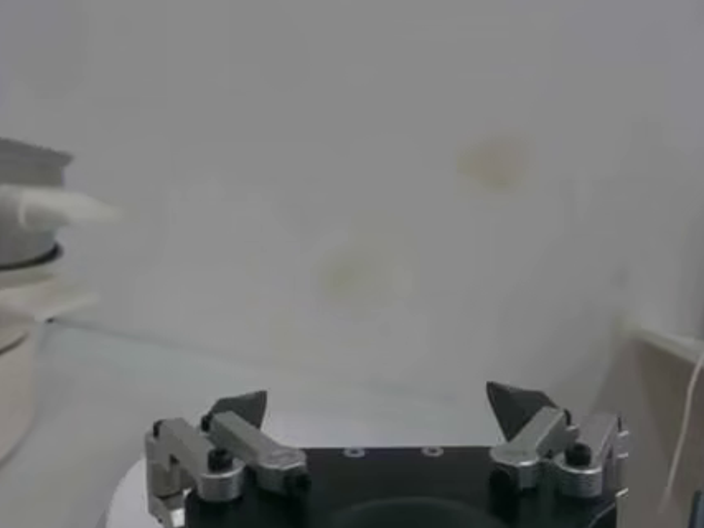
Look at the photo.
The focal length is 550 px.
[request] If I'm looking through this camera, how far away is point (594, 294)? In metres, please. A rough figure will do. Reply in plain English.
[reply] Seen from the camera, point (594, 294) lies at a depth of 0.73 m.
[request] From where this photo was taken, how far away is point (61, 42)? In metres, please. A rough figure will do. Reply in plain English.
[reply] Point (61, 42) lies at roughly 0.67 m from the camera.
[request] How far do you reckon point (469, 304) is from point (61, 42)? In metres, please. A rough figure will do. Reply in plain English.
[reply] The segment joining point (469, 304) and point (61, 42) has a length of 0.61 m.
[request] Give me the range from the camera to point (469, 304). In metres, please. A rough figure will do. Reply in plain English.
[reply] Looking through the camera, point (469, 304) is about 0.72 m away.
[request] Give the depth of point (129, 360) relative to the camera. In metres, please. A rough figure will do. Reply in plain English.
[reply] The estimated depth of point (129, 360) from the camera is 0.61 m.
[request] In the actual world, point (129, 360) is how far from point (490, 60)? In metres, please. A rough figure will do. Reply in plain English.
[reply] Measured point to point, point (129, 360) and point (490, 60) are 0.56 m apart.
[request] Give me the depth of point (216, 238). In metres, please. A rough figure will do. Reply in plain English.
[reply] The z-distance from the camera to point (216, 238) is 0.68 m.
